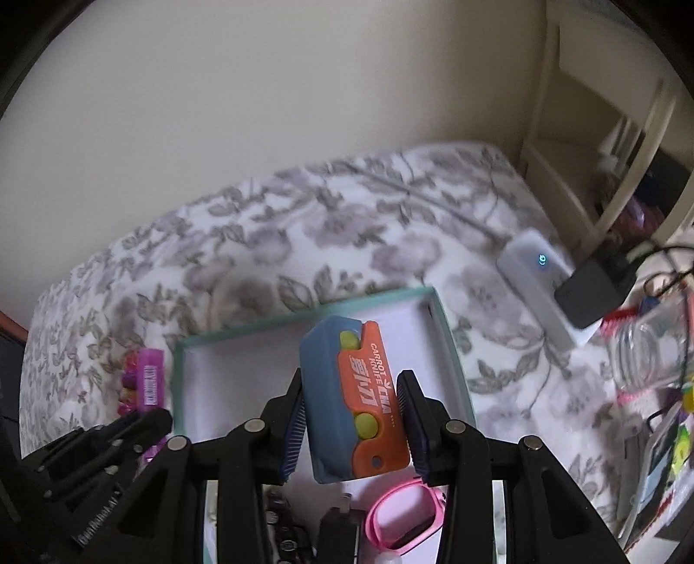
For this image, is the camera closer to the point at 372,442 or not, when compared with the point at 511,325? Reply YES or NO. YES.
Could you figure out which of the point at 162,364 and the point at 447,370 is farther away? point at 447,370
Give me the range from the camera to the point at 208,387. Report lengths in cm. No need to be exact. 21
How far off is the point at 306,219 from whoever took this picture? Report lengths in cm. No need to be exact. 28
Checking: how far is the point at 297,119 from my camera right now? Report lengths in cm. No need to be exact. 29
How far off is the point at 372,442 from the point at 511,325? Report lengths in cm. No need to be exact. 18
